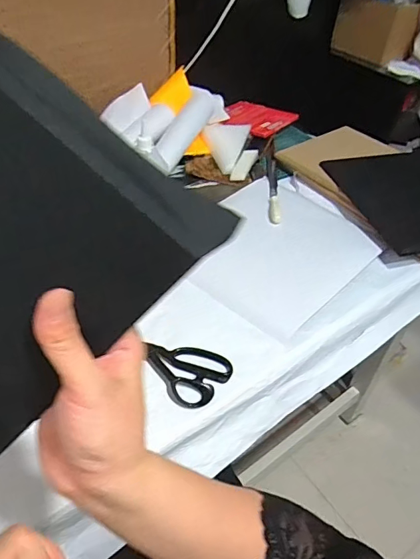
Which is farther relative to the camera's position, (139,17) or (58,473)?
(139,17)

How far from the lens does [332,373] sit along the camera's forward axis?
0.682 m

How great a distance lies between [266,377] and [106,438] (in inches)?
16.00

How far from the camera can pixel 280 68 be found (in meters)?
1.325

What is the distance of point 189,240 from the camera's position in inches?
9.85

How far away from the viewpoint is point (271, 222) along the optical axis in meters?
0.830

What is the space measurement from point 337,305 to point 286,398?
169mm

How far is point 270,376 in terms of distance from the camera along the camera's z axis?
0.624m

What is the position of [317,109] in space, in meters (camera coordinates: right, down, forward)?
(0.344, -0.546, 1.440)

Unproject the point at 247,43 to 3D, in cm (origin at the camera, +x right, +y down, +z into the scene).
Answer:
(10.3, -64.7, 123.1)

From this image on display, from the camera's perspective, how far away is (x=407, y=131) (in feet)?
4.940

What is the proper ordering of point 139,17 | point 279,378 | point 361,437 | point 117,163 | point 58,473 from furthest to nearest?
point 361,437, point 139,17, point 279,378, point 58,473, point 117,163

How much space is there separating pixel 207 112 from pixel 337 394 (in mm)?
883

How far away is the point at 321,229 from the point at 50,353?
0.662 m

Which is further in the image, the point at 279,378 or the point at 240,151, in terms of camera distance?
the point at 240,151

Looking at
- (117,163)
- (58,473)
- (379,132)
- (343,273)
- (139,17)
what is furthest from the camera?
(379,132)

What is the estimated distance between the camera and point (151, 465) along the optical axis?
11.10 inches

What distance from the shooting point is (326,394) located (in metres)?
1.371

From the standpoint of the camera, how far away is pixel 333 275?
72.3 centimetres

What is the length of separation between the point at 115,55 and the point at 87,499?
3.197 feet

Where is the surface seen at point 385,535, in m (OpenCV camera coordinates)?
(0.443, 0.648, 1.138)

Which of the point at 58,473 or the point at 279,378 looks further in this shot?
the point at 279,378

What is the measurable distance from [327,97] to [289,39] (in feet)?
0.755
